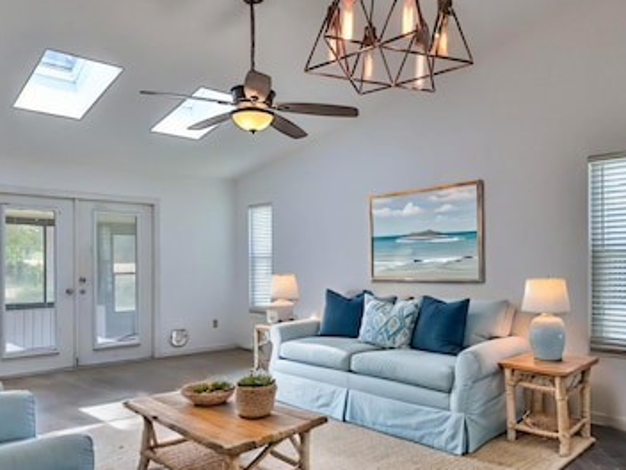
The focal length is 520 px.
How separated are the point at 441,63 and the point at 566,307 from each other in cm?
232

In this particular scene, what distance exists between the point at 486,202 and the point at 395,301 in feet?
3.89

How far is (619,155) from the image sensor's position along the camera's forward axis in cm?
352

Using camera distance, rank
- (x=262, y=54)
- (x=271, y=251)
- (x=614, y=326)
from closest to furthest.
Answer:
(x=614, y=326), (x=262, y=54), (x=271, y=251)

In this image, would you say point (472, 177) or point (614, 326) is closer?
point (614, 326)

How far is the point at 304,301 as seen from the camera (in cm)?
613

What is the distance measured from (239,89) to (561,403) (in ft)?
9.02

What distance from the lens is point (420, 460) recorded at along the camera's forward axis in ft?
10.2

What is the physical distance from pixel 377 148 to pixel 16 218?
4.03 meters

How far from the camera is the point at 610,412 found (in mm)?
3542

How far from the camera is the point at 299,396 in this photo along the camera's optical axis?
14.4 feet

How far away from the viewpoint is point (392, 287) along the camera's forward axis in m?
5.11

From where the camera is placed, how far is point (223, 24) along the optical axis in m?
3.97

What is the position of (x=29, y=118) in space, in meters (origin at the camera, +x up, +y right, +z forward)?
(1.07, -2.62, 5.23)

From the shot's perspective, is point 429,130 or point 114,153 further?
point 114,153

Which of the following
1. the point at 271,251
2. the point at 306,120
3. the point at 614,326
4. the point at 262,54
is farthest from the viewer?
the point at 271,251

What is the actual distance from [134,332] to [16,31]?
3.95 metres

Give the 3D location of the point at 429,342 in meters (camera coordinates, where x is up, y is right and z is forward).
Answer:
(-0.82, 0.89, 3.86)

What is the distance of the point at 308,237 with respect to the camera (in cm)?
615

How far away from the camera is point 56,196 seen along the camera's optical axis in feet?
20.6

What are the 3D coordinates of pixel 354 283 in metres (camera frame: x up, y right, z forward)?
(-0.53, 0.46, 5.53)

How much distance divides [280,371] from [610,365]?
2.69 m

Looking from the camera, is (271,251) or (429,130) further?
(271,251)
